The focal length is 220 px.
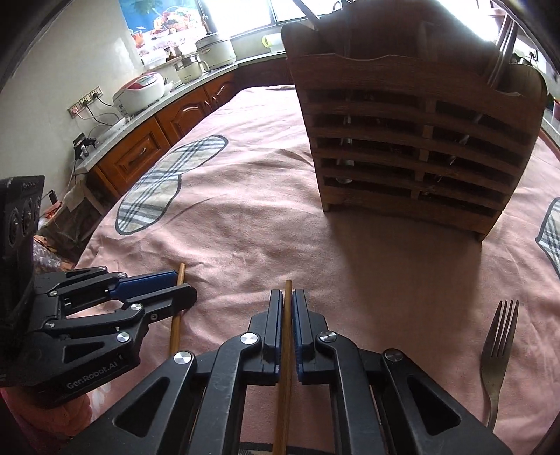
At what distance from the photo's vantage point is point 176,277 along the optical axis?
0.501 ft

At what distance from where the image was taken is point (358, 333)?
10.8cm

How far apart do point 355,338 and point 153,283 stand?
0.143 metres

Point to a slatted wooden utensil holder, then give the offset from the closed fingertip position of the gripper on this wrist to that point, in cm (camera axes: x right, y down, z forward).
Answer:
(413, 147), offset (7.2, -8.9, -3.2)

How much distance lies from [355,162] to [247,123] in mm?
255

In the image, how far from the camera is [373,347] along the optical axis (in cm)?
10.1

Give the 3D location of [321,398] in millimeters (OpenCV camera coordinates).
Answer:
(20, 83, 90)

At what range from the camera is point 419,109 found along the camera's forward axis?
0.251 ft

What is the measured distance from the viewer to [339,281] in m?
0.130

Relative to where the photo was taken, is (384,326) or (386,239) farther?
(386,239)

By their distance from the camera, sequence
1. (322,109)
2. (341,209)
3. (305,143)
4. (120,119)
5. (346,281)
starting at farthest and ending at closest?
(120,119) > (305,143) > (341,209) > (346,281) > (322,109)

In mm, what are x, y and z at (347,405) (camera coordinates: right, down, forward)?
(18, 46, 45)

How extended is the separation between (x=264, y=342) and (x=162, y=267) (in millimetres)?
134

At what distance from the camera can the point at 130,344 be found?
0.248 feet

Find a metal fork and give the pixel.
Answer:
[499,354]

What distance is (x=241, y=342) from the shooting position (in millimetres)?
75

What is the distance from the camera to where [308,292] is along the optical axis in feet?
0.427

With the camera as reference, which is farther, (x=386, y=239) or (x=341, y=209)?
(x=341, y=209)

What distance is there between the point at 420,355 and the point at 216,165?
10.69 inches
